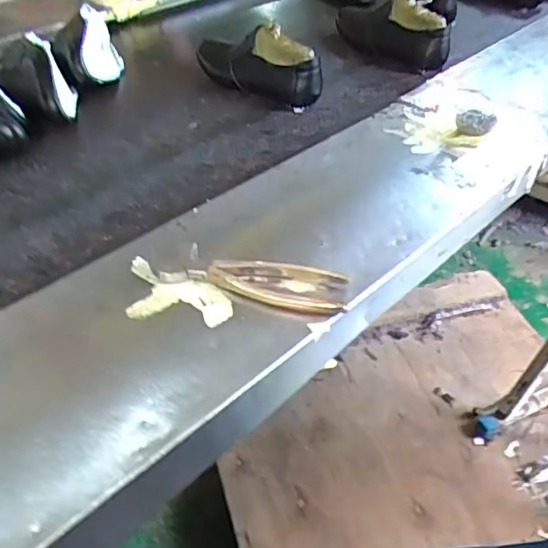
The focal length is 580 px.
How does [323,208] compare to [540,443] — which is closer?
[323,208]

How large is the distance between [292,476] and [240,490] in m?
0.097

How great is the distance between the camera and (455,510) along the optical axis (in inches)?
39.46

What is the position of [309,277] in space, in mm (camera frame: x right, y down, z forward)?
(34, 3, 550)

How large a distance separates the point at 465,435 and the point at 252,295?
0.742m

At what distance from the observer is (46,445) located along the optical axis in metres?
0.428

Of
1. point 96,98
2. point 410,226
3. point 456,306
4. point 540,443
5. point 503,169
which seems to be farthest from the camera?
point 456,306

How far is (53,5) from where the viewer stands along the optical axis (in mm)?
1102

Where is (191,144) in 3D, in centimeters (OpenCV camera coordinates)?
(-11.8, -18.5, 83.1)

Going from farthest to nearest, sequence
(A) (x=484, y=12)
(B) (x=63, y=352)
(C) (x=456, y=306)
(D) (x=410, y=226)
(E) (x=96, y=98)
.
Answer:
(C) (x=456, y=306), (A) (x=484, y=12), (E) (x=96, y=98), (D) (x=410, y=226), (B) (x=63, y=352)

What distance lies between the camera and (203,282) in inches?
21.32

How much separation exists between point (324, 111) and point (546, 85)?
345 mm

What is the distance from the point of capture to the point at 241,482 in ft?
3.367

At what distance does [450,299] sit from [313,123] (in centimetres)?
65.3

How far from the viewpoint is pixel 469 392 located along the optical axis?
46.22 inches

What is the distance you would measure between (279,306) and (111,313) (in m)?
0.149

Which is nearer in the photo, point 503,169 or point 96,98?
point 503,169

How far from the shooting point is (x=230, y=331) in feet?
1.681

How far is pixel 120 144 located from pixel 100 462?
538 mm

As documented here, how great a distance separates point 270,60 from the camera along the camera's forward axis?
35.07 inches

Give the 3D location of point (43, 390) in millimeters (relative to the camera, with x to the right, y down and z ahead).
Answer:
(-183, 92, 462)

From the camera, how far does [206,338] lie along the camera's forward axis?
0.508 m

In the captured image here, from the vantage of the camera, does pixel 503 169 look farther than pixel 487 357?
No
